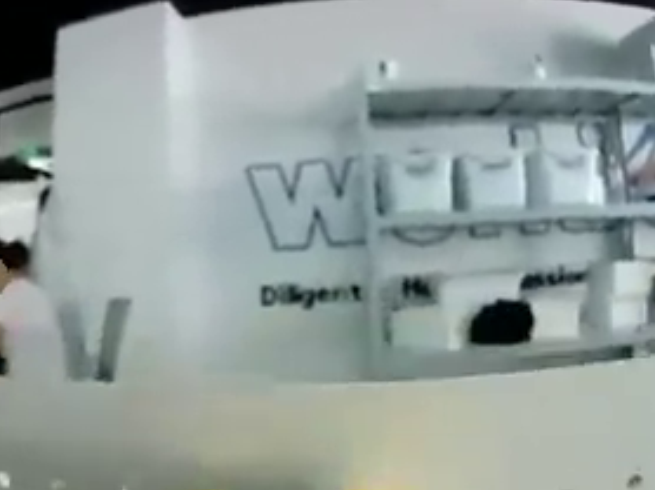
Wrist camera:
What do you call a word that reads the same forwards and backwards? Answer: A palindrome
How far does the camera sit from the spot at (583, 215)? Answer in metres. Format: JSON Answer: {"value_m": 1.94}
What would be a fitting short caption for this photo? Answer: White shelving against a lettered wall
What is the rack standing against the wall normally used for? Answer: It is used for storing or displaying items.
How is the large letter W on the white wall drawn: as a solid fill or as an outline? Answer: As a dark outline
